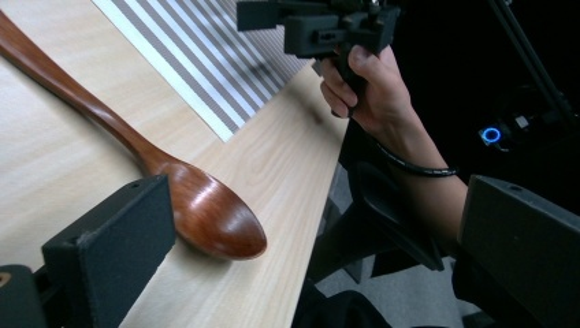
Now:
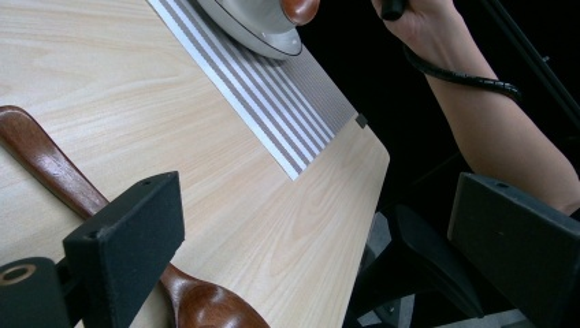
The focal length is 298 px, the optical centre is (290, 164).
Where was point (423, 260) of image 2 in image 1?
[386, 221]
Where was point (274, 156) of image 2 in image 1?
[196, 110]
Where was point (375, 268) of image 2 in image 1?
[336, 231]
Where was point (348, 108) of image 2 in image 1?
hidden
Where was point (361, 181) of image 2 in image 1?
[318, 138]
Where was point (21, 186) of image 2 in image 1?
out of view
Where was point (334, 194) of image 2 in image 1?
[282, 156]
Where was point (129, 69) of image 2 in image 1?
out of view
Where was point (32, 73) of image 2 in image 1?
out of view
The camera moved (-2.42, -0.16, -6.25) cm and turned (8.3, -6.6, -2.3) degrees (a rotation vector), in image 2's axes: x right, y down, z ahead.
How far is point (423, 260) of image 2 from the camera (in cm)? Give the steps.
In image 1: (386, 221)
Lens distortion: small
Corrected for the turn = (386, 221) rotated by (-8.3, 6.6, 2.3) degrees = (427, 276)
Parallax in y = 276 - 260 = 16 px
Pixels from centre = 276 - 164 = 112 px
Depth = (focal length * move down - pixels from centre * move ahead) / parallax = (298 * (-0.16) - 112 * (-6.25)) / 16 = (-47.68 - (-700)) / 16 = 652.32 / 16 = 40.8 cm
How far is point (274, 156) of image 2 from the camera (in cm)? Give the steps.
In image 1: (196, 110)
Lens distortion: small
Corrected for the turn = (196, 110) rotated by (-8.3, 6.6, 2.3) degrees = (235, 152)
Parallax in x = 235 - 274 = -39 px
Pixels from centre = 235 - 290 = -55 px
Depth = (focal length * move right - pixels from centre * move ahead) / parallax = (298 * (-2.42) - (-55) * (-6.25)) / (-39) = (-721.16 - 343.75) / (-39) = -1064.91 / (-39) = 27.3 cm
